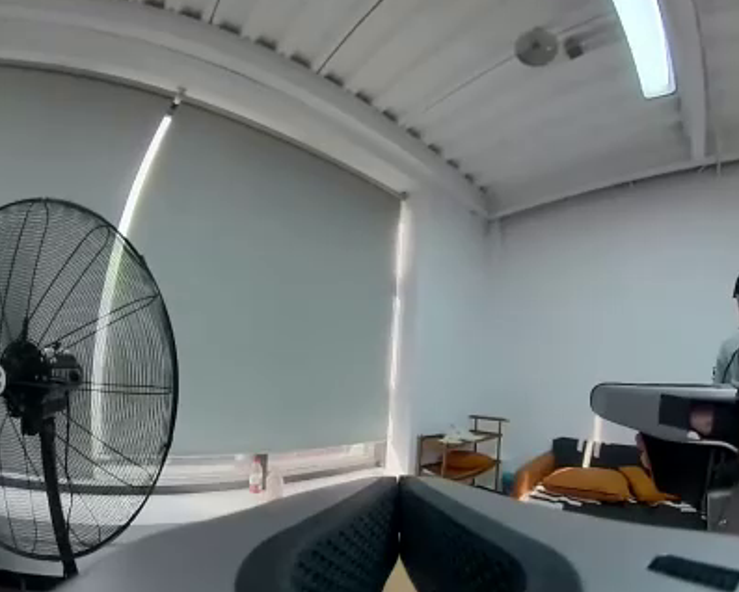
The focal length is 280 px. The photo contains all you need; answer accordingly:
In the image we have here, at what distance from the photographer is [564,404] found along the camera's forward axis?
2139 mm

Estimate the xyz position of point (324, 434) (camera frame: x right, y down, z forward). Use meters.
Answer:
(-0.327, 0.953, 1.804)

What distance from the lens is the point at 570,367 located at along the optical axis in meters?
2.203

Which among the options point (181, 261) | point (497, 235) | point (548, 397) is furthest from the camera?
point (497, 235)

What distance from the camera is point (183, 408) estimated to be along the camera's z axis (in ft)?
4.340

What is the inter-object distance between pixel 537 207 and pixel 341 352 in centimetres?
266.3

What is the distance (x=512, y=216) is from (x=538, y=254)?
23.70 inches

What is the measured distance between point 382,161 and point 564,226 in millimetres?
1977

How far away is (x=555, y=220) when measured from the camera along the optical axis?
2.657 metres

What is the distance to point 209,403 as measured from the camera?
4.634 feet

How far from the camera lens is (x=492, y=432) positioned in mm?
2320

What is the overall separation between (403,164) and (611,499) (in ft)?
9.912

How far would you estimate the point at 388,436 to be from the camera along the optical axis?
2136 mm

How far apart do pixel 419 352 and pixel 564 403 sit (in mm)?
1521

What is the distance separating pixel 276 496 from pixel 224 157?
2.090m

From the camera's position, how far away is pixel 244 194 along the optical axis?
5.747 feet

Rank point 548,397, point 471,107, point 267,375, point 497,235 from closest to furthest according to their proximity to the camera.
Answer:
point 267,375
point 471,107
point 548,397
point 497,235

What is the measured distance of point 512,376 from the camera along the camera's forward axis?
8.489 ft

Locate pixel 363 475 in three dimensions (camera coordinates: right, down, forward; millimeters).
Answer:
(-69, 1389, 1920)

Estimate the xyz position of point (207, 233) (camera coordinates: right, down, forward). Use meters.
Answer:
(-0.950, -0.384, 1.578)

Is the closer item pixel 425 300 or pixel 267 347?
pixel 267 347

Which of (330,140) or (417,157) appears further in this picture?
(417,157)

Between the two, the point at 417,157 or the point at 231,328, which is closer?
the point at 231,328
